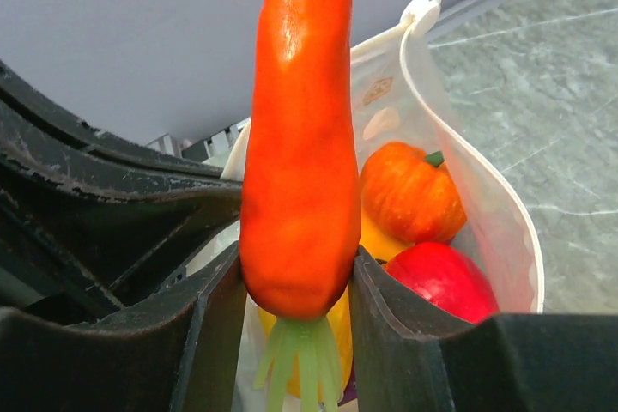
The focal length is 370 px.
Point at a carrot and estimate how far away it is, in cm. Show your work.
Position in the image: (299, 209)
Edge pixels: (242, 206), (359, 206)
Span in pixels = 359 - 242 = 117 px
True span: about 3.8 cm
Depth = focal length * true span / span in pixels = 370 * 3.8 / 117 = 12.0 cm
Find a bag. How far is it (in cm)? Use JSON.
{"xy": [385, 120], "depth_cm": 23.9}
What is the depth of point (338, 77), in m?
0.11
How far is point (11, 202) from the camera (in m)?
0.09
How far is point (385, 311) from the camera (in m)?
0.08
